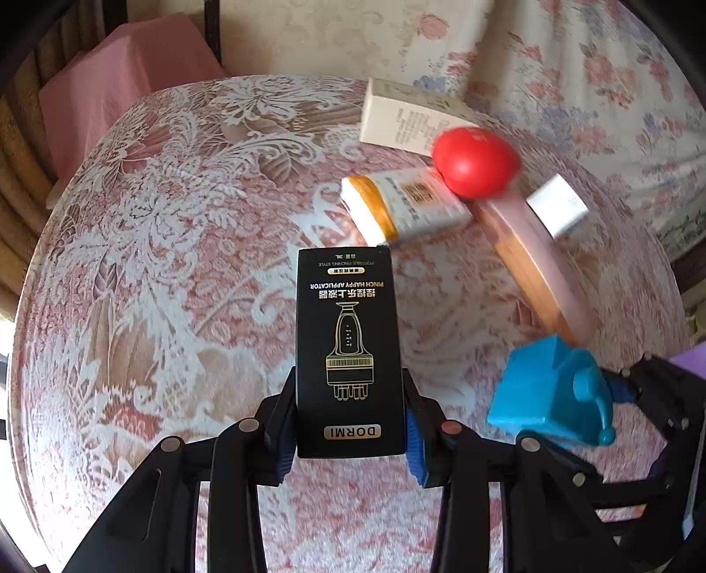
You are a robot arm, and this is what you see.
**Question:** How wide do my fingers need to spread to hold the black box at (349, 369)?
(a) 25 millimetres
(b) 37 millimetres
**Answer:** (b) 37 millimetres

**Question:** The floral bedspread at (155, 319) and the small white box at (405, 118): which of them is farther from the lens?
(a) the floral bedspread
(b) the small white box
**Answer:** (b) the small white box

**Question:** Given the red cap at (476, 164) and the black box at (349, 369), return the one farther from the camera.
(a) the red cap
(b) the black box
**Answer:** (a) the red cap

